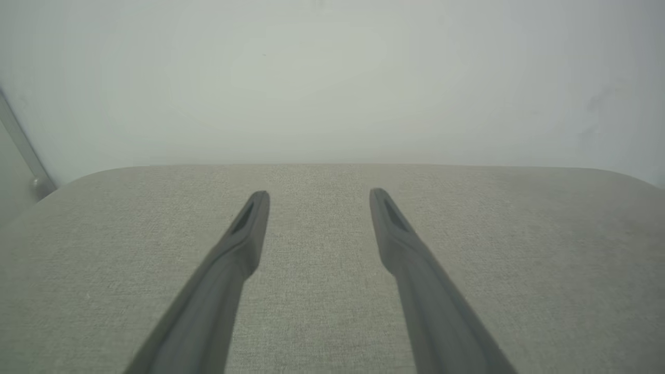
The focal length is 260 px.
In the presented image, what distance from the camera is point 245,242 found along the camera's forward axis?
0.254 ft

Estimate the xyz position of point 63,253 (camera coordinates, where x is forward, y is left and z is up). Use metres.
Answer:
(0.252, 0.278, -0.078)

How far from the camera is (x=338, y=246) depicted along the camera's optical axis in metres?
0.271

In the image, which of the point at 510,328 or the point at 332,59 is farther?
the point at 332,59

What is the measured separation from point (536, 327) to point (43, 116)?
924 mm

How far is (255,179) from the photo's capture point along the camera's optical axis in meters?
0.396

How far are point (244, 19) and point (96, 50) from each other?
1.001 ft

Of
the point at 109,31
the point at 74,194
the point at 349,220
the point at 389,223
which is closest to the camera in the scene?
the point at 389,223

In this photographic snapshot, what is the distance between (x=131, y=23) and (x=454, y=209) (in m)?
0.653

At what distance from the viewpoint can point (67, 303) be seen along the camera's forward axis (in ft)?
0.670

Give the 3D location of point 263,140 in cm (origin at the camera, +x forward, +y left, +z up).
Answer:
(60.7, 15.9, 9.0)

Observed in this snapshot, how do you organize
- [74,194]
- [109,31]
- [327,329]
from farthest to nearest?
[109,31] > [74,194] > [327,329]

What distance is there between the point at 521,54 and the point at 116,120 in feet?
3.003

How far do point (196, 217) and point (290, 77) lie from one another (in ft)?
1.179

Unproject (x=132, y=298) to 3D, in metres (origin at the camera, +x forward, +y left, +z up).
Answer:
(0.211, 0.168, -0.102)

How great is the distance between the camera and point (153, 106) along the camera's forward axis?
1.805 ft

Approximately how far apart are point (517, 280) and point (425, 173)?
22.0 cm

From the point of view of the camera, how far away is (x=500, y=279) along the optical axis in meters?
0.244

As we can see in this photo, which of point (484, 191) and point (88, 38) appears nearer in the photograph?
point (484, 191)

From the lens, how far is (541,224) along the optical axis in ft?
1.041

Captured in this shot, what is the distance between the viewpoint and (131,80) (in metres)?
0.522

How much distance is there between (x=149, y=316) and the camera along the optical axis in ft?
0.653
